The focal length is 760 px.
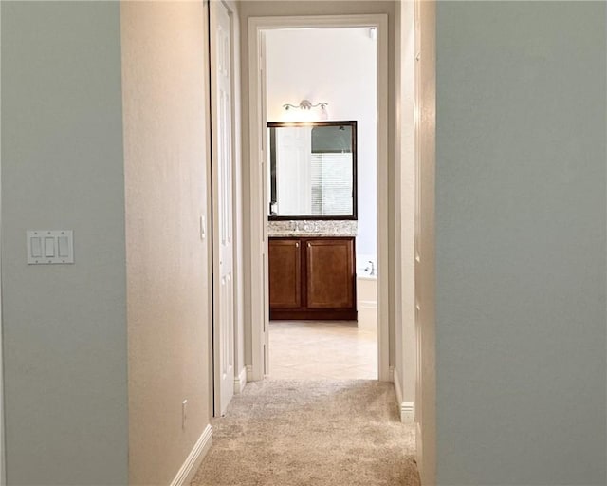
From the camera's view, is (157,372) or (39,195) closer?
(39,195)

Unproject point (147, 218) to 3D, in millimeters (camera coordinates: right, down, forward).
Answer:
(-528, -82, 2590)

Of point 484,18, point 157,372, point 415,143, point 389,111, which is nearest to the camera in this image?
point 484,18

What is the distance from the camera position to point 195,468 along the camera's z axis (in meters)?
3.40

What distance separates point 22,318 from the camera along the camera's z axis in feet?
7.65

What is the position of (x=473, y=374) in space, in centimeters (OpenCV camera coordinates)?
(49, 38, 220)

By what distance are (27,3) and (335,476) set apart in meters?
2.23

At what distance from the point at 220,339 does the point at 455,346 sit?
2.28 meters

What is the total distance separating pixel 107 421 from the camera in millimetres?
2365

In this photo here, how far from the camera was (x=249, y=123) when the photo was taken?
16.4 ft

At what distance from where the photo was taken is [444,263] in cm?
219

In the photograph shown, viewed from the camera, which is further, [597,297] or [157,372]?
[157,372]

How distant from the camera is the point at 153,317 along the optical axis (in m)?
2.69

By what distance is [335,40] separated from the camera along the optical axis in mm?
7777

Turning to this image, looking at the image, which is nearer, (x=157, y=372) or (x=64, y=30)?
(x=64, y=30)

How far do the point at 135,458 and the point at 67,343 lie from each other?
44 cm

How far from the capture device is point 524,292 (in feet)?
7.16

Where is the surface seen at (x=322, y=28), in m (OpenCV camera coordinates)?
(0.13, -1.41, 5.03)

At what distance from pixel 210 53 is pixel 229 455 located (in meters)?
2.06

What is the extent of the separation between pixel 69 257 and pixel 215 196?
1.89m

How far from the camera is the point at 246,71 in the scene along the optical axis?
5.00 m

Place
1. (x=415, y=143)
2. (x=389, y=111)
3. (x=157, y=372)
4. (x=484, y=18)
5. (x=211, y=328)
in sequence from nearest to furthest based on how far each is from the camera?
1. (x=484, y=18)
2. (x=157, y=372)
3. (x=415, y=143)
4. (x=211, y=328)
5. (x=389, y=111)

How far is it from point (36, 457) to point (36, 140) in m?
0.97
